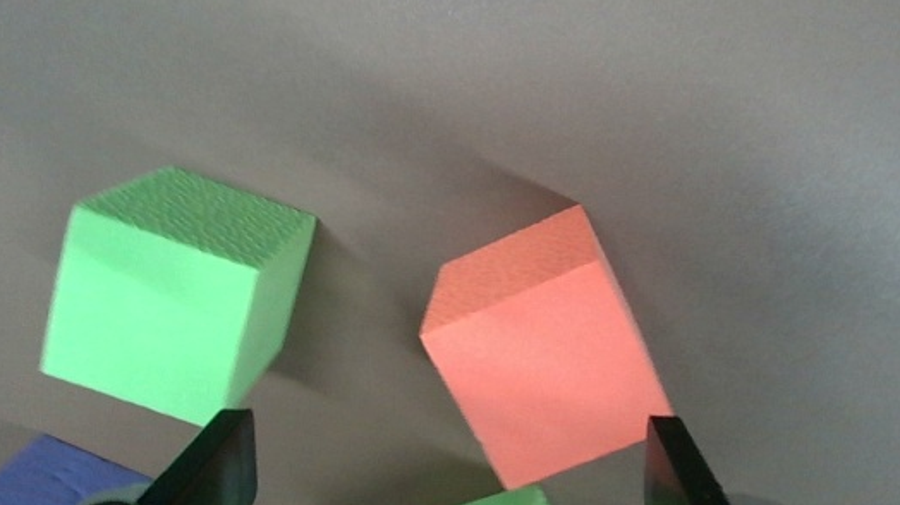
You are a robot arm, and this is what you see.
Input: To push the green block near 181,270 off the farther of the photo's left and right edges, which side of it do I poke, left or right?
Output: Left
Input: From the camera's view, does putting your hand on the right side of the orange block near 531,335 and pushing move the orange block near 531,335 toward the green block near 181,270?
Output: Yes
